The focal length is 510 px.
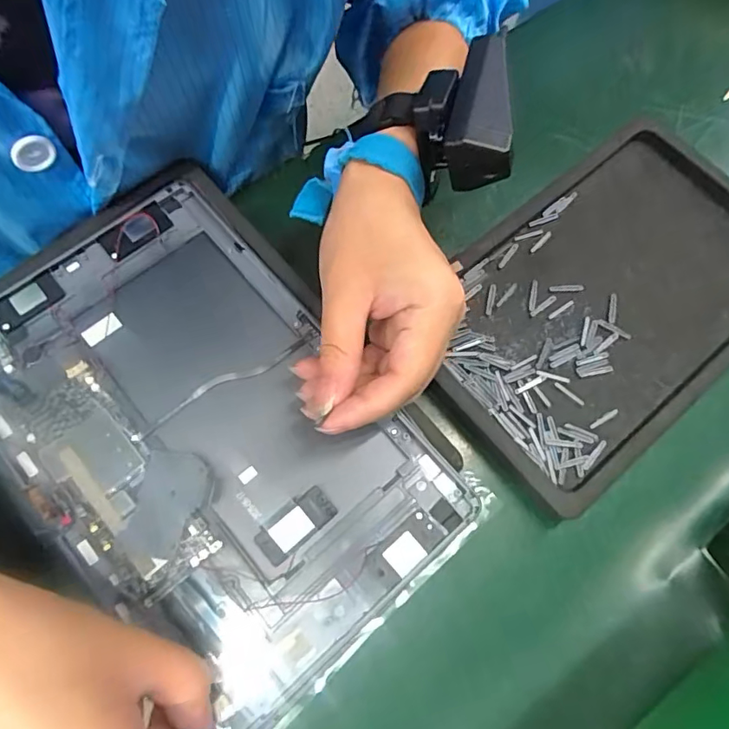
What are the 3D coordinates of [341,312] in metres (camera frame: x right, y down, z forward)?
(-0.010, -0.023, 0.225)

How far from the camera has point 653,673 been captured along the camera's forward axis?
269 millimetres

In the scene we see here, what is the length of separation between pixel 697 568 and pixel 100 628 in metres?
0.300

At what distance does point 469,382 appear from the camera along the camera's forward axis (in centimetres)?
29.9

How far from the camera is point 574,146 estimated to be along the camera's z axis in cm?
37.0

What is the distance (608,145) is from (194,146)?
0.903 ft

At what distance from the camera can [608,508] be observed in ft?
0.962

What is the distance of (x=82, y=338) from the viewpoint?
10.65 inches

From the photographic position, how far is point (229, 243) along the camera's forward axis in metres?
0.293

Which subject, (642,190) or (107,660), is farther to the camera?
(642,190)

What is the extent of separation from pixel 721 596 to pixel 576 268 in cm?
20.3

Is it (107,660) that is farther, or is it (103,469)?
(103,469)

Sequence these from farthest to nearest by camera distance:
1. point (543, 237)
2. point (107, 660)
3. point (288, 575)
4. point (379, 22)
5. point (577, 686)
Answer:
point (543, 237)
point (379, 22)
point (577, 686)
point (288, 575)
point (107, 660)

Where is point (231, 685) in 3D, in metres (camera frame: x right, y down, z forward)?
(-0.060, 0.144, 0.221)

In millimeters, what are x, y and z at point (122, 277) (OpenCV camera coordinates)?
(-138, -49, 284)

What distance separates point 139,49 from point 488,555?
0.298m

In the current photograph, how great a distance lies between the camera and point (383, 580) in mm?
237

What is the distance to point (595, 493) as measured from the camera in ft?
0.927

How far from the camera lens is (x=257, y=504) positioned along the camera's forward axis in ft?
0.815

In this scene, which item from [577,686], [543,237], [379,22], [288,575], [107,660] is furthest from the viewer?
[543,237]

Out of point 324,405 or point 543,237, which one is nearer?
point 324,405

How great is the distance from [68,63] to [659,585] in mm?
377

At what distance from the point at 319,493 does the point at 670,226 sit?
28.6 cm
